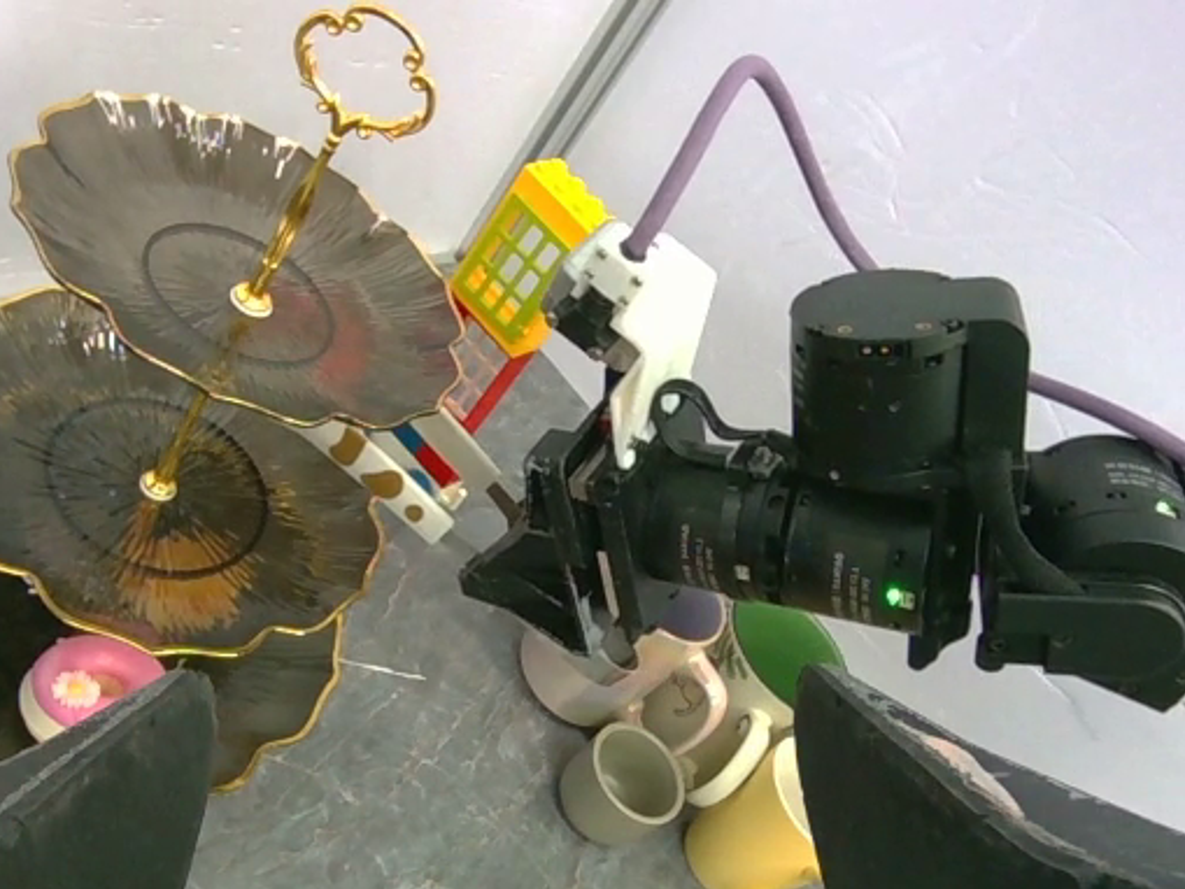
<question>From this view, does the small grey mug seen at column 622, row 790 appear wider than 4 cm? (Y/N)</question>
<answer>Y</answer>
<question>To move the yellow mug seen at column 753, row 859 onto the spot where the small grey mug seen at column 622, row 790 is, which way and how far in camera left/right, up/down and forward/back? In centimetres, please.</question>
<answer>7.8 cm to the left; 3.9 cm up; 1.7 cm forward</answer>
